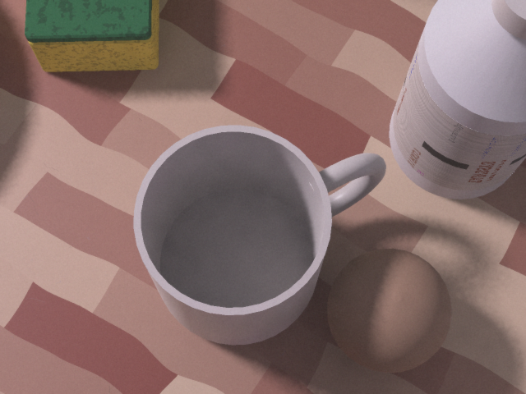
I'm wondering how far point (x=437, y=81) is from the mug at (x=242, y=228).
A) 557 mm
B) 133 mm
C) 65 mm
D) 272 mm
B
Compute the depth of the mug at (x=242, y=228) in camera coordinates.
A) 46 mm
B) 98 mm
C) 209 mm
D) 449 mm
D
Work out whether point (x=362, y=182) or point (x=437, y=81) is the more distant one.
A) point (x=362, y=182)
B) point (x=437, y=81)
A
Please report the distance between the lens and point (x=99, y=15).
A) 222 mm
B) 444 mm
B
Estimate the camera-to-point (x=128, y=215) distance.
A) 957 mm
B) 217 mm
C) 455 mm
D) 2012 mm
C
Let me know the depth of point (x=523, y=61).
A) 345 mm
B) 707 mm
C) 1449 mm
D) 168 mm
A
